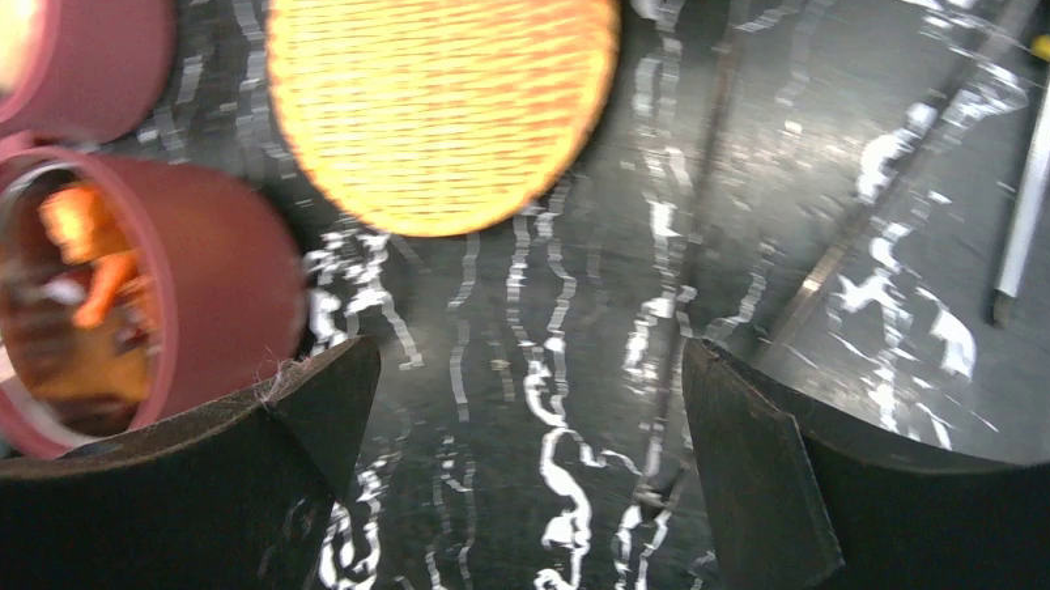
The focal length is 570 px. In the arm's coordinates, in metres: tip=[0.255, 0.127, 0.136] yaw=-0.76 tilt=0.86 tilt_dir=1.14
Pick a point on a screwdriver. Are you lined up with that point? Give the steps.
Screwdriver: at (1040, 185)
Where the gripper would land if lowered vertically: (627, 300)
Error right in the picture ≈ 0.158 m
Error up in the picture ≈ 0.048 m
Picture right, in the arm's axes = (cos(yaw), sin(yaw)) = (cos(-0.76), sin(-0.76)) = (0.725, -0.689)
Picture up, in the arm's axes = (-sin(yaw), cos(yaw)) = (0.689, 0.725)
Move = error right × picture right + error up × picture up = 0.158 × (0.725, -0.689) + 0.048 × (0.689, 0.725) = (0.148, -0.074) m
Goal = tip + move = (0.255, 0.127) + (0.148, -0.074) = (0.403, 0.053) m
Length of the move = √(0.148² + (-0.074)²) = 0.165 m
Lined up (within 0.02 m)? 0.165 ≥ 0.02, so no
